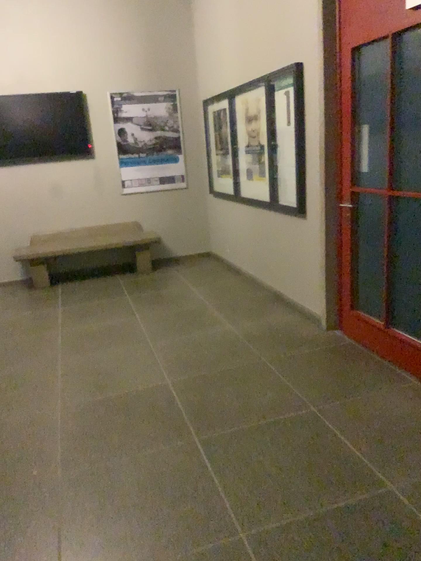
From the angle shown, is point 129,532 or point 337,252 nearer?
point 129,532

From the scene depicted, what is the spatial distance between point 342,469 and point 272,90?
3.02 metres

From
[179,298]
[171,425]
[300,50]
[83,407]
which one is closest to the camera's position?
[171,425]

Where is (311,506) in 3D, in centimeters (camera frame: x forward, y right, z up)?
(194, 42, -95)

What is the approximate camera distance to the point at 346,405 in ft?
8.62

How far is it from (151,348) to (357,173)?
6.44ft

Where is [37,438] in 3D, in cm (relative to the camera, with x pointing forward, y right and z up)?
(258, -95, -90)

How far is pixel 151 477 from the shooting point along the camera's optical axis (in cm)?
219

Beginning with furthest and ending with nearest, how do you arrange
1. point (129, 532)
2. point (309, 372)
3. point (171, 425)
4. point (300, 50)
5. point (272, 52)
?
point (272, 52) → point (300, 50) → point (309, 372) → point (171, 425) → point (129, 532)

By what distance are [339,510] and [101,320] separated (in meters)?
2.88

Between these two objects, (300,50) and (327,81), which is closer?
(327,81)

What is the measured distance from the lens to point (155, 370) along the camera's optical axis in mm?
3248

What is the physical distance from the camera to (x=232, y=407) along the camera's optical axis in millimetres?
2713

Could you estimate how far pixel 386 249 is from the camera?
2918mm

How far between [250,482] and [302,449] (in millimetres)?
344

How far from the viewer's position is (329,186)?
335cm

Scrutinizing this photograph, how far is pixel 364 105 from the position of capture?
3172 mm

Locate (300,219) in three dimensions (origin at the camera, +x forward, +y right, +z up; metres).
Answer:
(3.83, 0.74, 0.45)

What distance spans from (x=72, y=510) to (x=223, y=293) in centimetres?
289

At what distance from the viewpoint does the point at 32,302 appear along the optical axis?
4.99 m

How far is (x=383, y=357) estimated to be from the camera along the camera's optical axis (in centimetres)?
311

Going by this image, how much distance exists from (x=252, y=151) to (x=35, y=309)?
2683 millimetres

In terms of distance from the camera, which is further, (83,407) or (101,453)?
(83,407)
